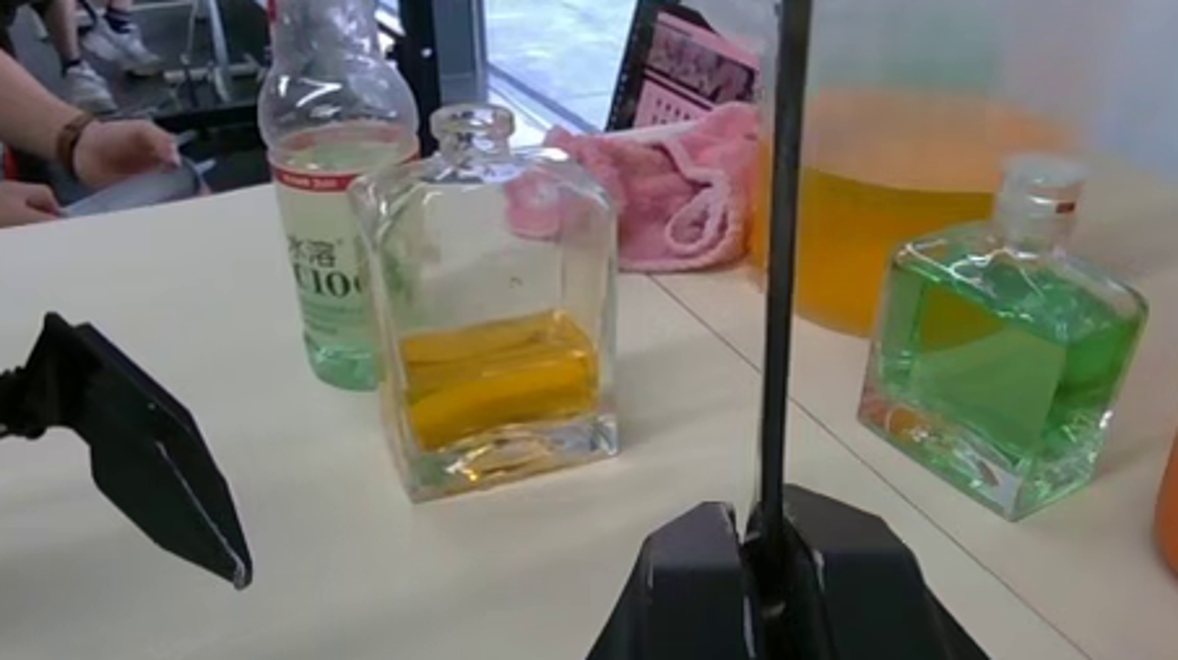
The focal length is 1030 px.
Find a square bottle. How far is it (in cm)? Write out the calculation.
Position in the image: (484, 310)
Endpoints: (468, 105), (522, 475)
Size in pixels = √((522 - 468)² + (475 - 105)²) = 374 px
Actual size ≈ 14.4 cm
Distance = focal length × actual size / size in pixels = 1030 × 14.4 / 374 = 39.7 cm
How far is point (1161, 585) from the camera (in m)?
0.376
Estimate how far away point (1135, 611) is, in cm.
36.2
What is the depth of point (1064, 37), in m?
0.454
